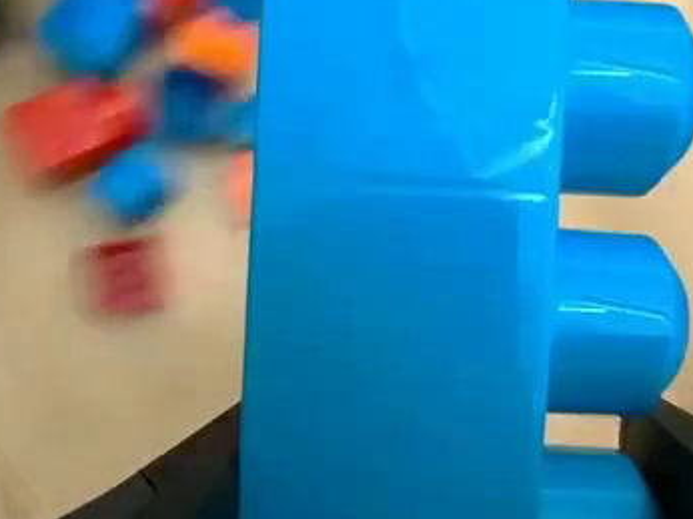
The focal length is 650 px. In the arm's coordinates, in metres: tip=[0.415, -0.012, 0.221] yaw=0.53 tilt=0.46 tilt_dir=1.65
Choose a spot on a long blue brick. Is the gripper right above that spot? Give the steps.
Long blue brick: pixel (409, 285)
Spot straight below the gripper: (454, 414)
Offset right in the image ≈ -0.015 m
Offset up in the image ≈ 0.019 m
Image right, in the arm's axes = (cos(yaw), sin(yaw)) = (cos(0.53), sin(0.53)) = (0.863, 0.506)
Image up, in the arm's axes = (-sin(yaw), cos(yaw)) = (-0.506, 0.863)
Move = offset right × image right + offset up × image up = -0.015 × (0.863, 0.506) + 0.019 × (-0.506, 0.863) = (-0.023, 0.009) m
Goal = tip + move = (0.415, -0.012) + (-0.023, 0.009) = (0.392, -0.003) m
Length of the move = √((-0.023)² + 0.009²) = 0.025 m
Lined up (within 0.02 m)? 0.025 ≥ 0.02, so no
